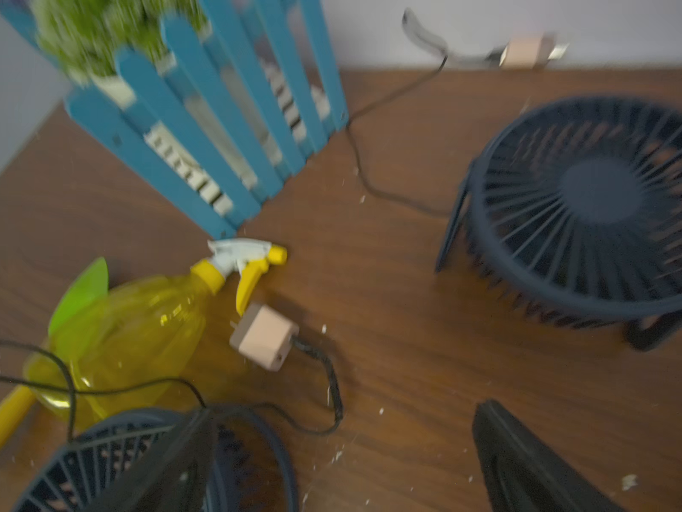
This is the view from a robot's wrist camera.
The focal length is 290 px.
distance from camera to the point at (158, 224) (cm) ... 36.9
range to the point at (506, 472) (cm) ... 8.4
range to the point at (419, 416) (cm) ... 22.0
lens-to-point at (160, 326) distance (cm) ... 23.6
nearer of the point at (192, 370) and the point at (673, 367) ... point at (673, 367)
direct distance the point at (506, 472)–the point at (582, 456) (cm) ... 16.7
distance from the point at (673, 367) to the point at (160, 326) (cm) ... 38.0
